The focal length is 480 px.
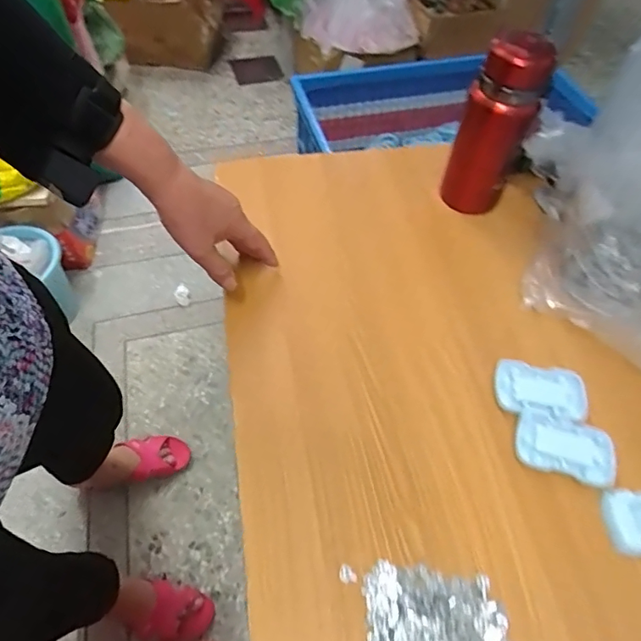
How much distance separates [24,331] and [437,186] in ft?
1.74

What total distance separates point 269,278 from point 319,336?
0.09 m

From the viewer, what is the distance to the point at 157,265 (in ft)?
5.21

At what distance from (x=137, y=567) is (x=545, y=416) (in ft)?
3.22

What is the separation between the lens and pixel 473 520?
0.43 m

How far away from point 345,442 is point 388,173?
0.41 meters

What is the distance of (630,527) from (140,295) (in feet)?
4.59

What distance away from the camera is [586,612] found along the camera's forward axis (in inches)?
15.60

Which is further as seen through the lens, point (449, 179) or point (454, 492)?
point (449, 179)

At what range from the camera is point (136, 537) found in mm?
1115

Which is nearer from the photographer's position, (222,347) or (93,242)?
(222,347)

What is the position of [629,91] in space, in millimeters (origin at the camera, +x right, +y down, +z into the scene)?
(301, -223, 464)

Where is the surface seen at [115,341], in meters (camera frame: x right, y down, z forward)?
(-0.593, 0.060, 1.381)

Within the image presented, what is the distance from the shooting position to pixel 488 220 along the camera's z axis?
2.125 feet

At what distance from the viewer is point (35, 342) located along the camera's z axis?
420mm

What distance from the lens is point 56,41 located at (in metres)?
0.35

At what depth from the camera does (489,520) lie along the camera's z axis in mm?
433

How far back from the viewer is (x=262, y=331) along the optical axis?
0.53 m

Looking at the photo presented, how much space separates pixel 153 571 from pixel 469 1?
277.4cm

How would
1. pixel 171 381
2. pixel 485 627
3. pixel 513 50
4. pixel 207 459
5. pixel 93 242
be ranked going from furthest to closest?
pixel 93 242 → pixel 171 381 → pixel 207 459 → pixel 513 50 → pixel 485 627

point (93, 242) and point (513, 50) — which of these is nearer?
point (513, 50)

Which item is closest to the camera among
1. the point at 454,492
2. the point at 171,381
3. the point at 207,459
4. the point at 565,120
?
the point at 454,492

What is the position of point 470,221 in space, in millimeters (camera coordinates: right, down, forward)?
(205, -135, 650)
